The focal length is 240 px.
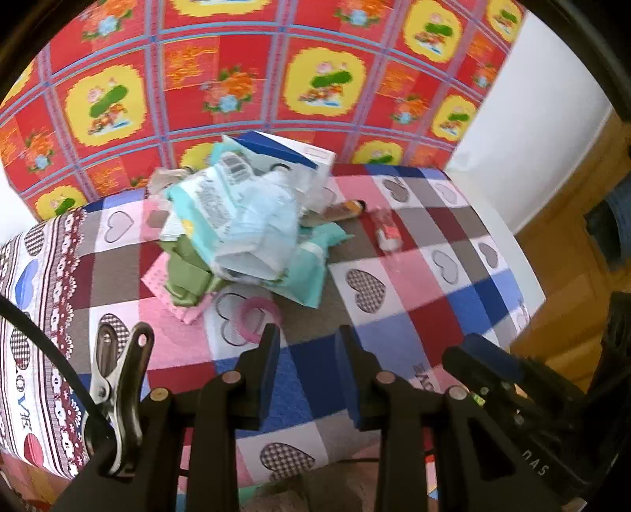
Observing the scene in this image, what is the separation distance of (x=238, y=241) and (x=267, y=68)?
0.225 metres

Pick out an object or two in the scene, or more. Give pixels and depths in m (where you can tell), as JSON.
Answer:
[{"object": "small brown tube", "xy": [347, 209], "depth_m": 0.323}, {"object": "small clear bottle", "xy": [389, 236]}, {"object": "counter", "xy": [414, 299], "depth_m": 0.283}, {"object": "blue-and-white carton", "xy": [292, 158], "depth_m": 0.276}, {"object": "pink ring", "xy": [258, 315]}]

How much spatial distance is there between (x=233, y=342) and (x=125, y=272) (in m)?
0.160

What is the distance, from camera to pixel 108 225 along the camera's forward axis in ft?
0.837

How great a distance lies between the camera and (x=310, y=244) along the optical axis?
22.9 cm

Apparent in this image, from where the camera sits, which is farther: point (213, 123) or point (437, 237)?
point (437, 237)

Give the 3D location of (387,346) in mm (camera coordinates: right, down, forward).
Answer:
(90, 85, 246)

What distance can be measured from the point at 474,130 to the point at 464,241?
0.297m

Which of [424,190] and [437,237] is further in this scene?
[424,190]

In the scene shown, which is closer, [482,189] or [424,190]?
[424,190]

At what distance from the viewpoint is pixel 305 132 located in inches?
12.98

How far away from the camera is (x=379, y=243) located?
1.004ft

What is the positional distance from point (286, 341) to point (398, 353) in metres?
0.126

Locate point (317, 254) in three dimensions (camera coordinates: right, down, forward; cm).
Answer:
(1.2, -1.4, 22.7)

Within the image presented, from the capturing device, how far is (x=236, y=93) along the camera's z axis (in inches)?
9.40

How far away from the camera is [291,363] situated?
222 mm

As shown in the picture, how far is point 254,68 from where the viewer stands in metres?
0.215

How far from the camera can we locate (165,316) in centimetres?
21.9
